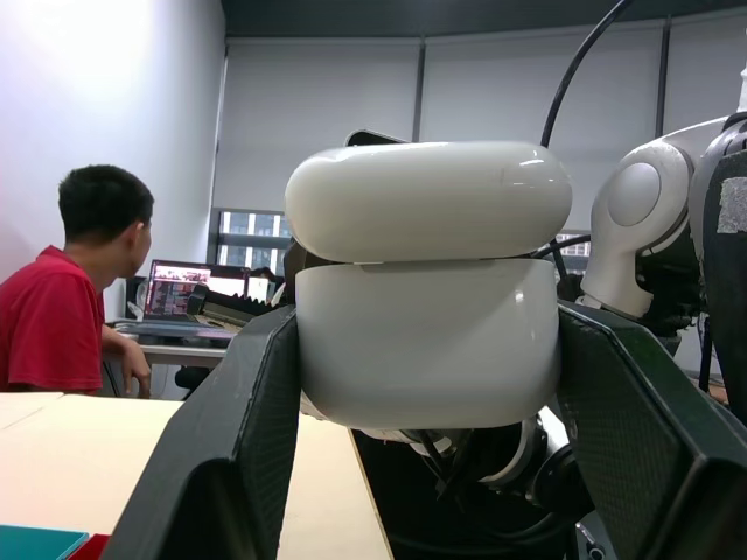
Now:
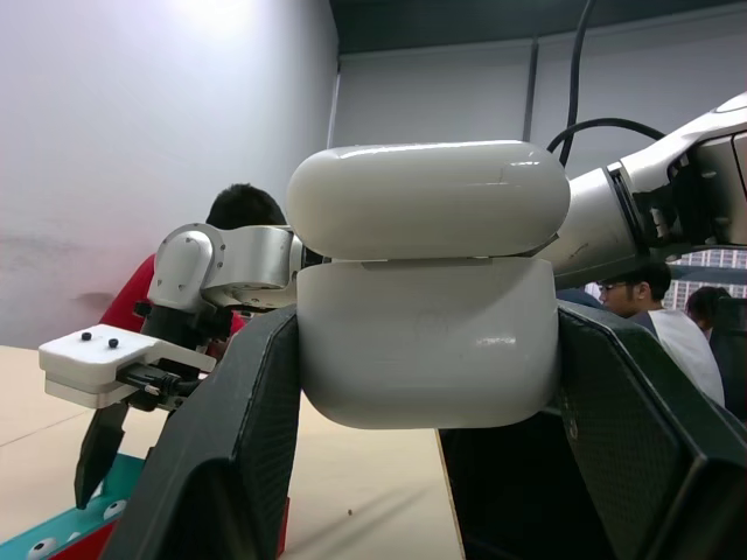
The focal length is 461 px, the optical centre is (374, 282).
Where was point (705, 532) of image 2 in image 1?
on the gripper
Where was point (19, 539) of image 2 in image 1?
out of view
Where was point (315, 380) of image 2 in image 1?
on the gripper
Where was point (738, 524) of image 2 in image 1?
on the gripper
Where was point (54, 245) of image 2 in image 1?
out of view
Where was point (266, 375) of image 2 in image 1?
on the gripper
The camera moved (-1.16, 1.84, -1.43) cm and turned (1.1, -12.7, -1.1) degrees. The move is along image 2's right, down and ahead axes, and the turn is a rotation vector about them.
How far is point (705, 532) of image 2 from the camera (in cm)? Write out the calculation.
Match in image 1: it moves with the camera, so can't triangulate
Depth ≈ 5.8 cm
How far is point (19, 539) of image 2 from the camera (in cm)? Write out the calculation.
Match in image 1: out of view, so can't triangulate
Depth ≈ 26.3 cm
